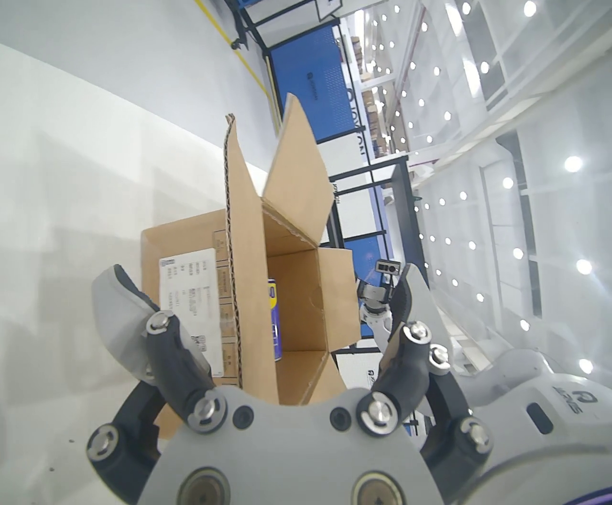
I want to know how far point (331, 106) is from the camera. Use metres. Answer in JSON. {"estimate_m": 2.936}
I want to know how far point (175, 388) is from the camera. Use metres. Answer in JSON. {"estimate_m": 0.066}
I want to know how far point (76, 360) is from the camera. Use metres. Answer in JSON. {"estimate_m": 0.193}
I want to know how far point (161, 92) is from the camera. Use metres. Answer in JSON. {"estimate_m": 1.215}
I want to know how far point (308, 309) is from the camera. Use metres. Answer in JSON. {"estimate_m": 0.501}
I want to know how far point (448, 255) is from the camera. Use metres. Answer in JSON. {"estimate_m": 5.557}
